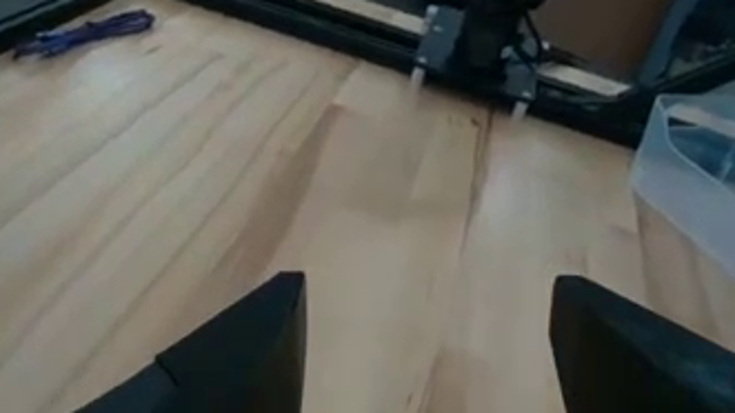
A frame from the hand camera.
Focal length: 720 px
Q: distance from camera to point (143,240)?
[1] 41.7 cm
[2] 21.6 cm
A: [1] 41.7 cm
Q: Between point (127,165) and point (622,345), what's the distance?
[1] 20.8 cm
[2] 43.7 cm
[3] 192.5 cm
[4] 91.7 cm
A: [2] 43.7 cm
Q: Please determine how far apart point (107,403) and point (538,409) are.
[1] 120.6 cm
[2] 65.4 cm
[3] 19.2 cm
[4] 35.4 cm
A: [4] 35.4 cm
